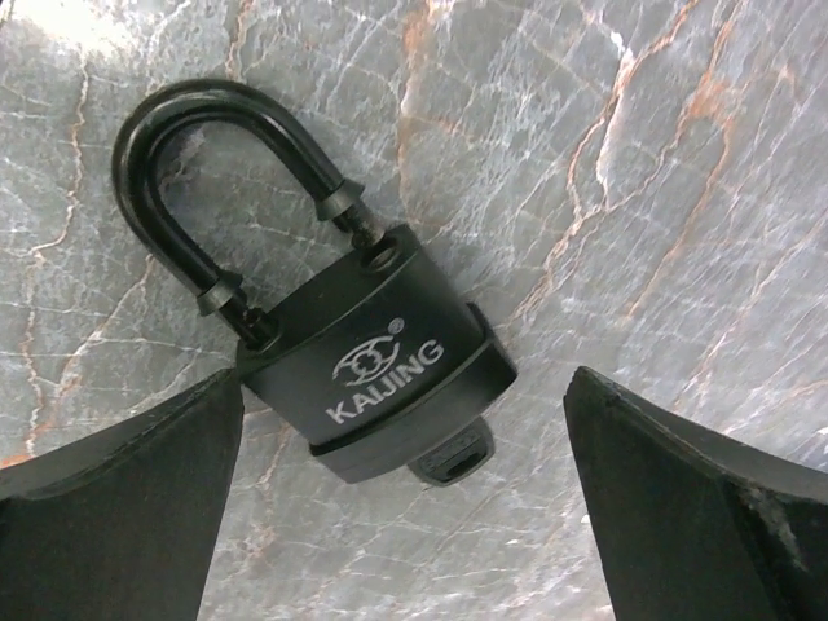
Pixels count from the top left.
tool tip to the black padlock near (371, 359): 2.3 cm.
